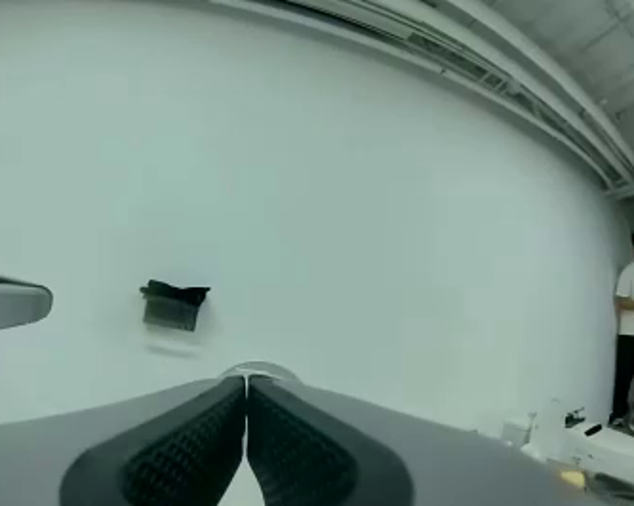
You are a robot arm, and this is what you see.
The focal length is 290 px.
Question: How far is the surface at (40, 46) from me, looking through this camera?
Answer: About 0.76 m.

Question: Give me the depth of the surface at (195, 105).
Answer: About 1.02 m.

Question: Nearer to camera: the surface at (267, 25), or the surface at (513, 181)?
Answer: The surface at (267, 25).

Question: How much deeper does the surface at (448, 96) sit in the image than the surface at (244, 61)?
Answer: About 0.55 m.

Question: Give me the depth of the surface at (341, 6).
Answer: About 1.29 m.

